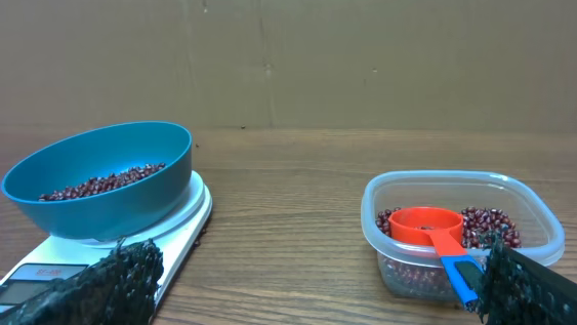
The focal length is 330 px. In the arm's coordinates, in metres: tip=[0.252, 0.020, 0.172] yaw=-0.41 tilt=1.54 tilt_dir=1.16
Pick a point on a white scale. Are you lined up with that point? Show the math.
White scale: at (63, 256)
Spot straight below the gripper: below the picture
Gap right in the picture ≈ -0.264 m
Gap up in the picture ≈ 0.169 m
Picture right, in the arm's axes = (cos(yaw), sin(yaw)) = (cos(-0.41), sin(-0.41)) = (0.917, -0.399)
Picture up, in the arm's axes = (-sin(yaw), cos(yaw)) = (0.399, 0.917)
Move = gap right * picture right + gap up * picture up = -0.264 * (0.917, -0.399) + 0.169 * (0.399, 0.917) = (-0.175, 0.260) m
New position = tip + move = (0.252, 0.020) + (-0.175, 0.260) = (0.077, 0.280) m
Length of the move = sqrt((-0.175)^2 + 0.260^2) = 0.313 m
Lined up (within 0.02 m)? 0.313 >= 0.02, so no
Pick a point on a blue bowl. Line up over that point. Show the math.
Blue bowl: at (104, 216)
Spot straight below the gripper: below the picture
Gap right in the picture ≈ -0.198 m
Gap up in the picture ≈ 0.158 m
Picture right, in the arm's axes = (cos(yaw), sin(yaw)) = (cos(-0.41), sin(-0.41)) = (0.917, -0.399)
Picture up, in the arm's axes = (-sin(yaw), cos(yaw)) = (0.399, 0.917)
Move = gap right * picture right + gap up * picture up = -0.198 * (0.917, -0.399) + 0.158 * (0.399, 0.917) = (-0.119, 0.224) m
New position = tip + move = (0.252, 0.020) + (-0.119, 0.224) = (0.133, 0.244) m
Length of the move = sqrt((-0.119)^2 + 0.224^2) = 0.254 m
Lined up to begin with (within 0.02 m)? 0.254 >= 0.02, so no
